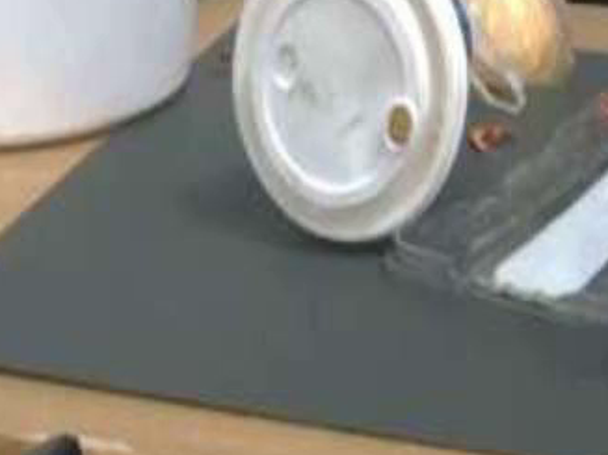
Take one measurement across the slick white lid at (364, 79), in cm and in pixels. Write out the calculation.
Actual size ≈ 9.0 cm
Edge pixels: (231, 79), (471, 79)
Apparent size = 471 − 231 = 240 px
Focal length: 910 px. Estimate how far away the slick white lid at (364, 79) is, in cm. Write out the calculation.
Depth = focal length × actual size / apparent size = 910 × 9.0 / 240 = 34.1 cm
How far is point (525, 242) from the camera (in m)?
0.353
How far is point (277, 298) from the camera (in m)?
0.321
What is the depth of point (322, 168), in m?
0.337
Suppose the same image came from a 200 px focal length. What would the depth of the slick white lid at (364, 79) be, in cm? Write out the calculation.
Depth = focal length × actual size / apparent size = 200 × 9.0 / 240 = 7.5 cm
